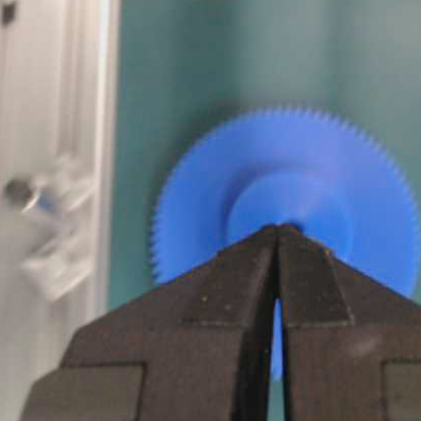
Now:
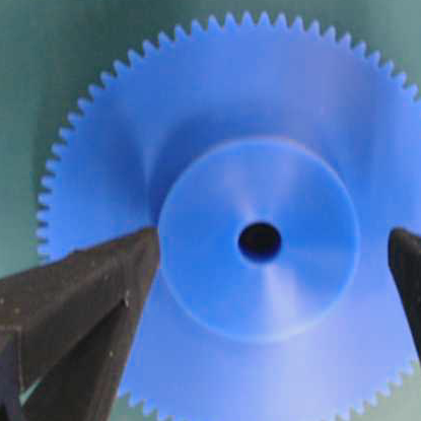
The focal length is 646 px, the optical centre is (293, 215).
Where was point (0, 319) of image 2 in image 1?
on the gripper
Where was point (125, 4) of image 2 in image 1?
[212, 128]
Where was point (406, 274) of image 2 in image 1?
on the gripper
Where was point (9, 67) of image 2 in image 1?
[144, 163]
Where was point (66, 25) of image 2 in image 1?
[178, 140]
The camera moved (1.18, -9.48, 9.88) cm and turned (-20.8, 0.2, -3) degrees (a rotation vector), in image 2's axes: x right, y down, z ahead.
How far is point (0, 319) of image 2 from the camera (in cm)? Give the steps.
Same point in image 1: it moves with the camera, so can't triangulate
Depth ≈ 10.2 cm
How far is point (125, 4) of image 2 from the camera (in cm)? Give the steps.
Same point in image 1: (212, 128)
Lens distortion: small
With the camera's turn undone = (212, 128) rotated by (20.8, -0.2, 3) degrees = (211, -140)
Disparity in y = -140 - 4 = -144 px
Pixels from centre = -140 - 215 = -355 px
Depth = (focal length · move down - pixels from centre · move ahead) / disparity = (646 · (-9.48) - (-355) · 9.88) / (-144) = (-6124.08 - (-3507.4)) / (-144) = -2616.68 / (-144) = 18.2 cm
